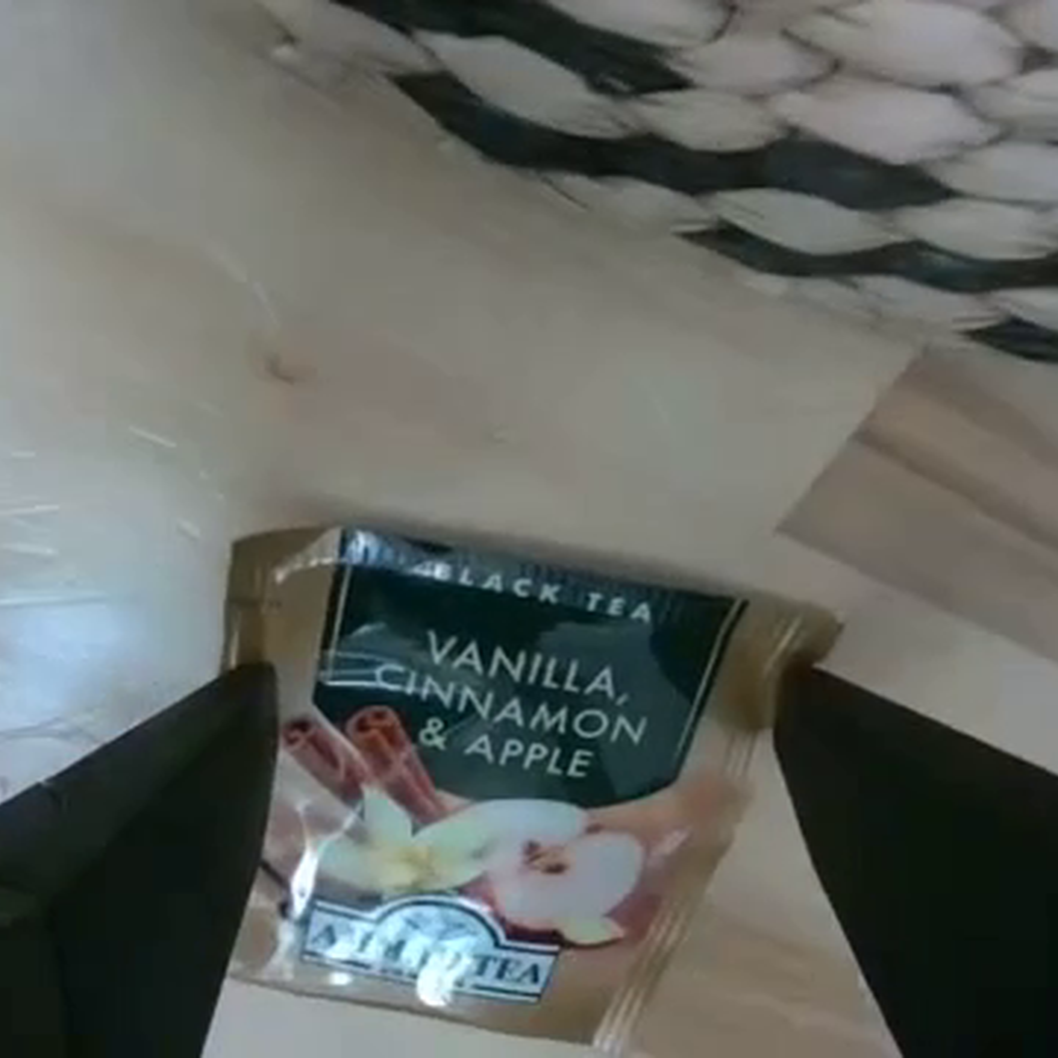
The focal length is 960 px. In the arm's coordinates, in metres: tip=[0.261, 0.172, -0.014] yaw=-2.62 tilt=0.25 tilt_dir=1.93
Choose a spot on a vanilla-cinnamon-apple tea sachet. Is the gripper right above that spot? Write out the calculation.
Vanilla-cinnamon-apple tea sachet: pixel (509, 771)
Spot straight below the gripper: (530, 697)
Error right in the image ~ -0.002 m
Error up in the image ~ -0.008 m
Image right, in the arm's axes = (cos(yaw), sin(yaw)) = (cos(-2.62), sin(-2.62)) = (-0.867, -0.498)
Image up, in the arm's axes = (-sin(yaw), cos(yaw)) = (0.498, -0.867)
Move = error right * image right + error up * image up = -0.002 * (-0.867, -0.498) + (-0.008) * (0.498, -0.867) = (-0.002, 0.008) m
Goal = tip + move = (0.261, 0.172) + (-0.002, 0.008) = (0.259, 0.180) m
Length of the move = sqrt((-0.002)**2 + 0.008**2) = 0.008 m
Lined up (within 0.02 m)? 0.008 < 0.02, so yes
